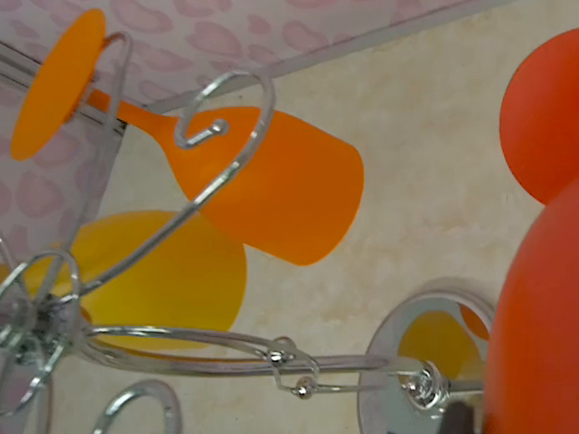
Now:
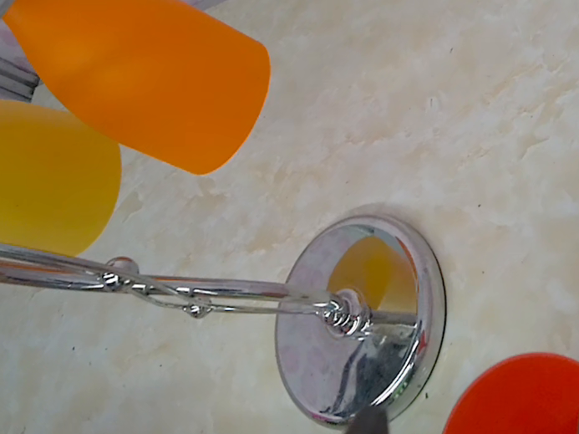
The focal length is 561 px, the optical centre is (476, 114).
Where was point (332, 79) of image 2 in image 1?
[411, 160]
